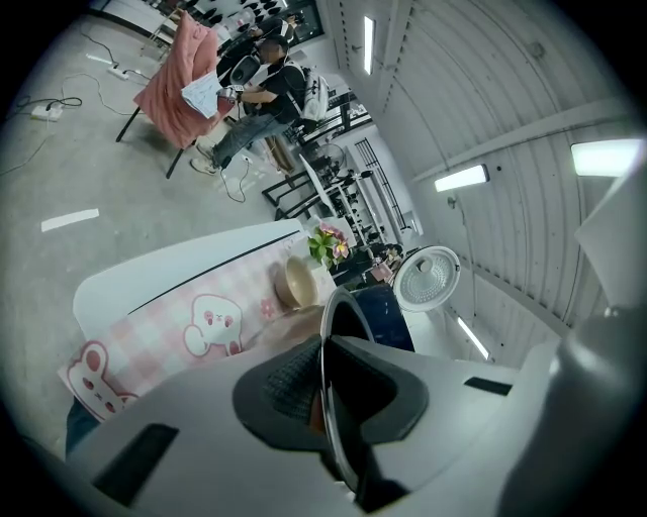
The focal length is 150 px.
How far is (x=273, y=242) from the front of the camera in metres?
0.356

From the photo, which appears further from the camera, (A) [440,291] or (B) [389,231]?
(B) [389,231]

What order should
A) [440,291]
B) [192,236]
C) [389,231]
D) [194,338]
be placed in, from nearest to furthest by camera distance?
[194,338] < [440,291] < [192,236] < [389,231]

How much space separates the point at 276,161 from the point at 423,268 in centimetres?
365.7

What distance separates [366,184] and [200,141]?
126.31 inches

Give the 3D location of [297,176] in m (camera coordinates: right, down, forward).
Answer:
(-0.327, -1.153, 1.852)

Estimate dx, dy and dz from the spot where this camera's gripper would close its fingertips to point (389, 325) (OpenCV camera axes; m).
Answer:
(0.135, 0.080, 0.188)

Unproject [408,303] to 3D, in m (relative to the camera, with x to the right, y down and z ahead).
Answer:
(0.325, 0.152, 0.523)

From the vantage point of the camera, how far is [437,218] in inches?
121.39

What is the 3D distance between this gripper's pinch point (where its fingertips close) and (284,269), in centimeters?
19.2

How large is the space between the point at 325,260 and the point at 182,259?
278mm

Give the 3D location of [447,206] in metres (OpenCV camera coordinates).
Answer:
(2.511, -1.147, 2.485)

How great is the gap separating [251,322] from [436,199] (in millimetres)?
3922

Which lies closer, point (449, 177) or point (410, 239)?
point (449, 177)

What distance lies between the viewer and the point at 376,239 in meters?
3.319

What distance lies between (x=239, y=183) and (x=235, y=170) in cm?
20.8

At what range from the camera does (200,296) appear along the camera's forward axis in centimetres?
15.9

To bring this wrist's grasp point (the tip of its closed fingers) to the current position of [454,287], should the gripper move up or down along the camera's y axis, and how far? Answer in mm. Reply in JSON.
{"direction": "down", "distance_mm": 37}

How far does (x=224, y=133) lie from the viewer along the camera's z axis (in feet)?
4.975

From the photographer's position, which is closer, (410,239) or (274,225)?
(274,225)

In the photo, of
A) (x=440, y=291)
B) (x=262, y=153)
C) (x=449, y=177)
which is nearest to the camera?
(x=440, y=291)

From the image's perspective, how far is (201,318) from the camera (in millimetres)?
150

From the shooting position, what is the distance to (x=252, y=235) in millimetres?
294

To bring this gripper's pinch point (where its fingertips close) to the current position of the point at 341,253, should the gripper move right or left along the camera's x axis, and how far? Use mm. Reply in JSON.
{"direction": "right", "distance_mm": 36}

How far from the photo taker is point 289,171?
335.6cm

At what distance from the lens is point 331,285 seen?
0.629 m

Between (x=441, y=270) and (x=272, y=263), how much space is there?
54.5cm
